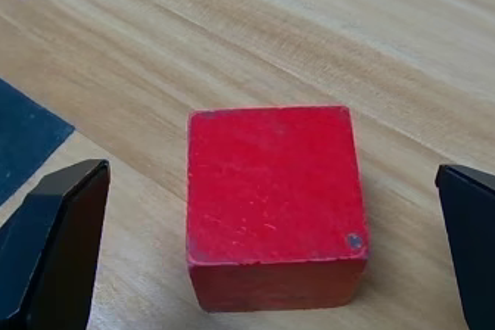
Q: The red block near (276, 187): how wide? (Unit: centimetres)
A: About 3.8cm
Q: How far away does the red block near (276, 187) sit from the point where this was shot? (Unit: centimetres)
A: About 12.9cm
